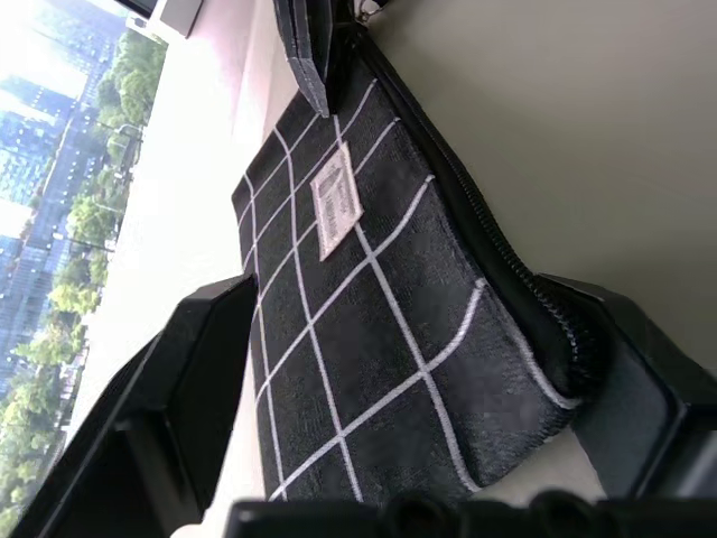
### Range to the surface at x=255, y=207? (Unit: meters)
Estimated at 0.227 m.

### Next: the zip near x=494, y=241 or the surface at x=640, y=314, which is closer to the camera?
That would be the surface at x=640, y=314.

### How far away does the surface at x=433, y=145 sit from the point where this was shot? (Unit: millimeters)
About 129 mm.

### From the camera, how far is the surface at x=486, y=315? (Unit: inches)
Roughly 3.7 in.

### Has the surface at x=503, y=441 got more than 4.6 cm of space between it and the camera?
Yes.

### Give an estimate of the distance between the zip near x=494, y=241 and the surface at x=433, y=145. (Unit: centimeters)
Straight line: 4.3 cm.

